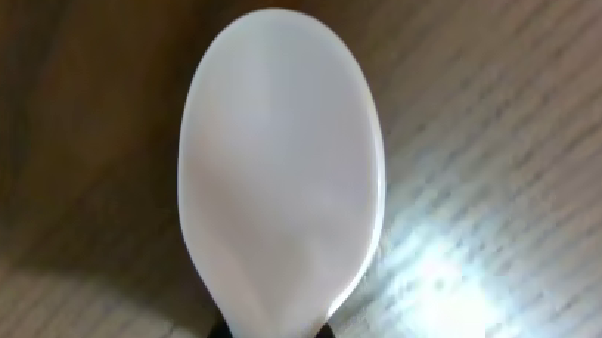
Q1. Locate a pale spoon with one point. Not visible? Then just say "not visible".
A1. (281, 173)

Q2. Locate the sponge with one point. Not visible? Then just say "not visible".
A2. not visible

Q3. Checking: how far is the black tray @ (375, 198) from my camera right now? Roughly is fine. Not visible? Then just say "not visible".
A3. not visible

